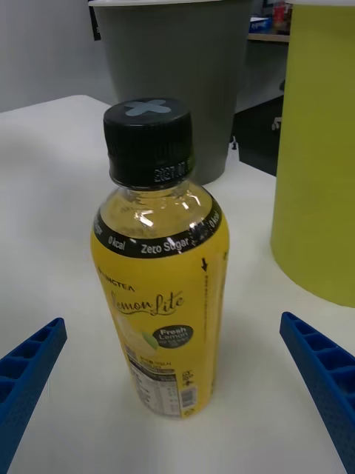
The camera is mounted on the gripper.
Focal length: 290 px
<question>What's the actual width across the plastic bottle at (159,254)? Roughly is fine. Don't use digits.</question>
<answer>six centimetres</answer>
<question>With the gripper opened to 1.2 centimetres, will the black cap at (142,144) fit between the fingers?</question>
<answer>nope</answer>
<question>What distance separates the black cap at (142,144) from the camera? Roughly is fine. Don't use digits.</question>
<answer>nine centimetres</answer>
